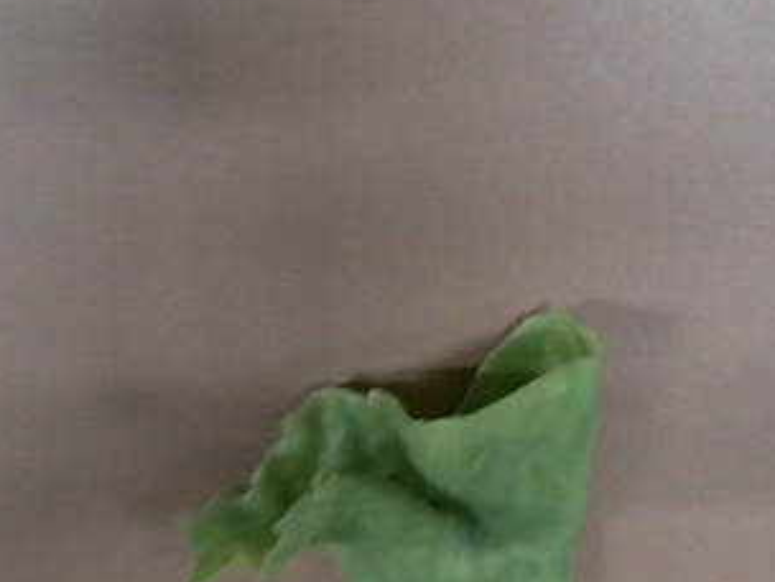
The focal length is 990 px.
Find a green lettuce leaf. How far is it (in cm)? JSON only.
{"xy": [447, 519], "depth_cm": 23.8}
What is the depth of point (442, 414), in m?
0.238
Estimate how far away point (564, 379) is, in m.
0.211
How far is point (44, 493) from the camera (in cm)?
26.8
